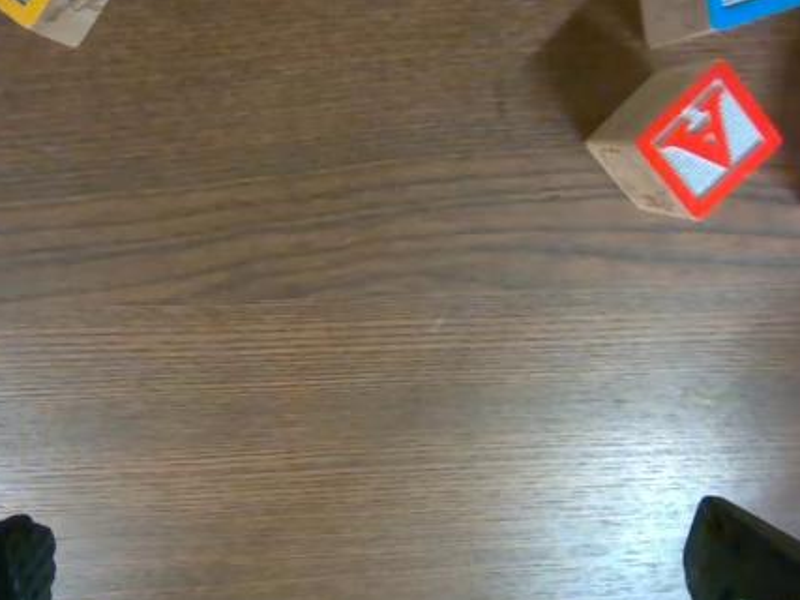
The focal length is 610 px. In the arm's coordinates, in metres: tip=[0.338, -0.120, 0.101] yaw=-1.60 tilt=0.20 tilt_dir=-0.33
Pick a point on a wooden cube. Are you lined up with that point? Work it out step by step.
Wooden cube: at (681, 143)
Going straight down, the gripper lands at: (328, 345)
Error right in the picture ≈ 0.093 m
Error up in the picture ≈ 0.065 m
Picture right, in the arm's axes = (cos(yaw), sin(yaw)) = (cos(-1.60), sin(-1.60)) = (-0.029, -1.000)
Picture up, in the arm's axes = (-sin(yaw), cos(yaw)) = (1.000, -0.029)
Move = error right · picture right + error up · picture up = 0.093 · (-0.029, -1.000) + 0.065 · (1.000, -0.029) = (0.062, -0.095) m
New position = tip + move = (0.338, -0.120) + (0.062, -0.095) = (0.400, -0.215) m
Distance to move = √(0.062² + (-0.095)²) = 0.113 m
Lined up (within 0.02 m)? 0.113 ≥ 0.02, so no
